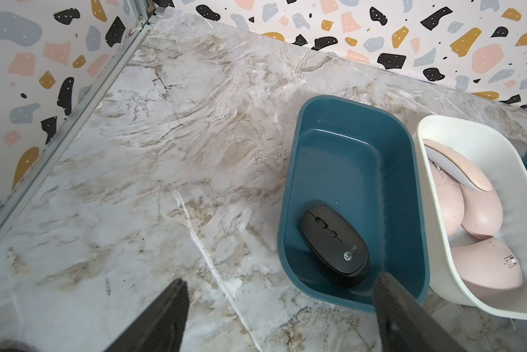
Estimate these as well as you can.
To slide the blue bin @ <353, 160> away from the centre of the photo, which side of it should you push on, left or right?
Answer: Left
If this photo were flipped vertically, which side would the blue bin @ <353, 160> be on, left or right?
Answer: Right
